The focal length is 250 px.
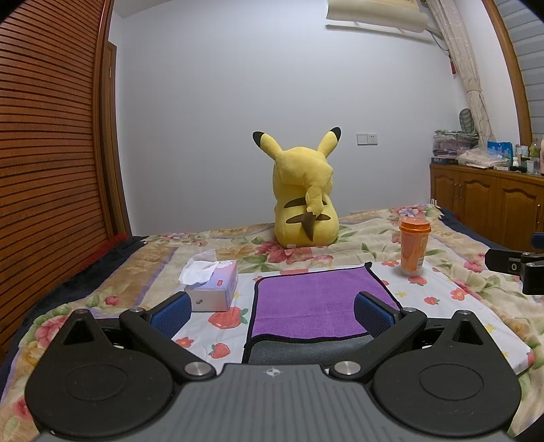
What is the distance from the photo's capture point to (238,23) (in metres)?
1.48

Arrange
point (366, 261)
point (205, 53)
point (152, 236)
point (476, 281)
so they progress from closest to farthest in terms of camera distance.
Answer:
point (476, 281) → point (366, 261) → point (152, 236) → point (205, 53)

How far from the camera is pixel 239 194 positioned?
188.5 cm

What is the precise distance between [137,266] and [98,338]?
0.80m

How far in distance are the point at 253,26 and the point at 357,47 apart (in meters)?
0.85

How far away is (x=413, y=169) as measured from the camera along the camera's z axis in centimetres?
185.0

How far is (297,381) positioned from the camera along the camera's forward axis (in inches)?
2.17

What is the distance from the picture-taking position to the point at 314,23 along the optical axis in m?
1.50

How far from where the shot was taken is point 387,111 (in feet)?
5.64

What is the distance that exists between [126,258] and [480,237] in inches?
55.29

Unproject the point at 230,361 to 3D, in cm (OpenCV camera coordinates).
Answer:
(-7.0, 19.9, 36.1)

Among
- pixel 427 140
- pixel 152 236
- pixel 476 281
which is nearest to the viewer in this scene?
pixel 476 281

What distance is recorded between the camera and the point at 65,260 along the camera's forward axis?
0.60m

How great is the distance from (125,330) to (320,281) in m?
0.55

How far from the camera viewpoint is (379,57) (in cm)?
158.4

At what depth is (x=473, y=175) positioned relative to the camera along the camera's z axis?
129.2 centimetres

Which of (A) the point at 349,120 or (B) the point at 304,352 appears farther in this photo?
(A) the point at 349,120

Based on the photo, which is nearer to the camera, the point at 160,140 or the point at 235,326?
the point at 235,326

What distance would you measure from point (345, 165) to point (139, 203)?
1688 millimetres

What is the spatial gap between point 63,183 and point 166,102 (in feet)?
4.49

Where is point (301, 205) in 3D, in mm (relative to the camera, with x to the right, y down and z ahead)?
(93, -103, 873)

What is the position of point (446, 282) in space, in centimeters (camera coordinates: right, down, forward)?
(42.2, 11.5, 51.3)

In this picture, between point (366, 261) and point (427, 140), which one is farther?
point (427, 140)
